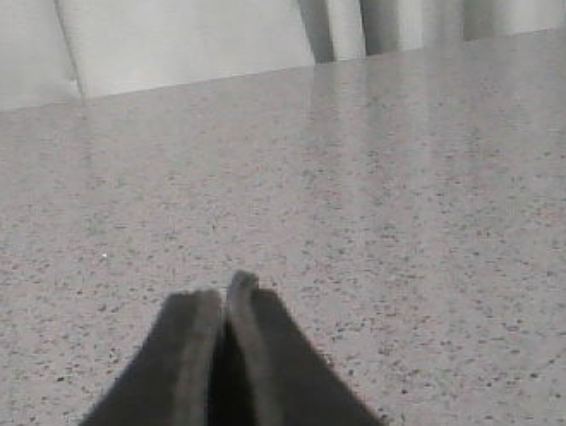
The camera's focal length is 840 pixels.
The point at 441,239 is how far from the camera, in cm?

37.3

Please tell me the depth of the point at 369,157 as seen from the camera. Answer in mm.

476

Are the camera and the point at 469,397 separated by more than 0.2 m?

yep

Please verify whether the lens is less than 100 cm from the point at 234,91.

yep

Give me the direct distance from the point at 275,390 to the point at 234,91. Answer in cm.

56.2

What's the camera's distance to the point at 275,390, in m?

0.090

